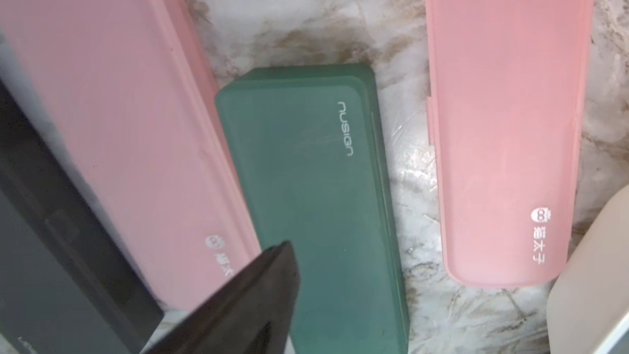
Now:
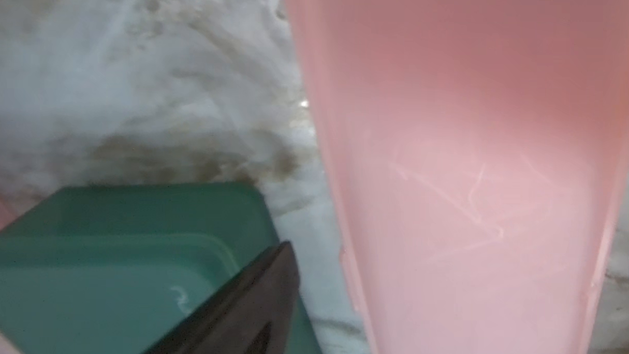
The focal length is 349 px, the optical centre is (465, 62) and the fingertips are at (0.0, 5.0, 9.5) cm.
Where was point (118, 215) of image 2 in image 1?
[298, 74]
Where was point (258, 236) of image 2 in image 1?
[373, 95]
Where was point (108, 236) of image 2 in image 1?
[299, 79]
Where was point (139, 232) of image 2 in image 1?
[316, 78]
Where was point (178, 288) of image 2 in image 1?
[342, 103]
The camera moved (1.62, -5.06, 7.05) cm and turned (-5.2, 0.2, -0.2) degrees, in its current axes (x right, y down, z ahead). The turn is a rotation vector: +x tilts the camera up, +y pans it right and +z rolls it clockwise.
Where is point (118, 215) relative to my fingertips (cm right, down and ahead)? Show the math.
Same point in image 1: (298, 74)
Lens distortion: small
With the camera's turn undone = (298, 74) rotated by (5.2, -0.2, 0.2) degrees = (296, 42)
Disparity in x = 296 - 118 = 178 px
Pixels from centre = 296 - 465 = -169 px
Depth = (focal length * move right - pixels from centre * move ahead) / disparity = (349 * 1.62 - (-169) * 7.05) / 178 = (565.38 - (-1191.45)) / 178 = 1756.83 / 178 = 9.9 cm
Right of the camera ≈ -9.8 cm
Down from the camera ≈ 4.0 cm
From the fingertips = (right, down, depth) - fingertips = (-9.8, 4.0, 9.9) - (0.0, 5.0, 9.5) = (-9.8, -1.0, 0.4) cm
Is that point where the fingertips would close? no
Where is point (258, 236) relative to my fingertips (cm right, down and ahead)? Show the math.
Same point in image 1: (373, 95)
Lens distortion: small
With the camera's turn undone = (373, 95) rotated by (5.2, -0.2, 0.2) degrees = (372, 63)
Disparity in y = 63 - 236 = -173 px
Pixels from centre = 63 - 62 = 1 px
Depth = (focal length * move down - pixels from centre * move ahead) / disparity = (349 * (-5.06) - 1 * 7.05) / (-173) = (-1765.94 - 7.05) / (-173) = -1772.99 / (-173) = 10.2 cm
Right of the camera ≈ -6.0 cm
Down from the camera ≈ 4.8 cm
From the fingertips = (right, down, depth) - fingertips = (-6.0, 4.8, 10.2) - (0.0, 5.0, 9.5) = (-6.0, -0.2, 0.7) cm
Is that point where the fingertips would close? no
